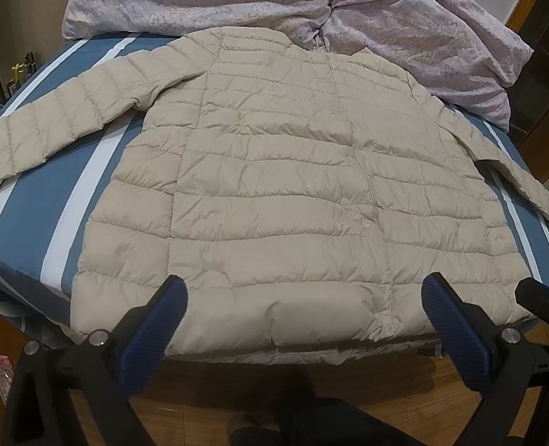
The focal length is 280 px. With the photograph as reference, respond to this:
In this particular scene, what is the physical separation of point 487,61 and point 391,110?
35.2 cm

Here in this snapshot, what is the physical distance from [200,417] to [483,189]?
982mm

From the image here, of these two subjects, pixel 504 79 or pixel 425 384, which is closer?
pixel 504 79

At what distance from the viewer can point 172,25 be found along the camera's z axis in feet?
1.462

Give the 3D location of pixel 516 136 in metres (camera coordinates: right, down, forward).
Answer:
(1.492, -0.509, 1.212)

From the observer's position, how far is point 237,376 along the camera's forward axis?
846mm

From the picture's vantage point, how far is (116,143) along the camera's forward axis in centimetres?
30.0

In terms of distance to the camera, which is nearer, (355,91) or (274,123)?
(274,123)

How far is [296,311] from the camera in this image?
19.9 centimetres

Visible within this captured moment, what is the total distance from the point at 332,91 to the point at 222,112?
200 millimetres

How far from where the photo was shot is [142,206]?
0.767 feet

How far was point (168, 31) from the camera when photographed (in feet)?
1.499

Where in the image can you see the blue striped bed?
(27, 216)

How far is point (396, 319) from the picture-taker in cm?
22.6

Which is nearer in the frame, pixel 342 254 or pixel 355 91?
pixel 342 254

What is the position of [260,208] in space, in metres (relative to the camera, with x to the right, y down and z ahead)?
(-0.013, -0.013, 0.258)

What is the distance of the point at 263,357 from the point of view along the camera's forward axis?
214mm

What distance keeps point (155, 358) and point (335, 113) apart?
366 mm
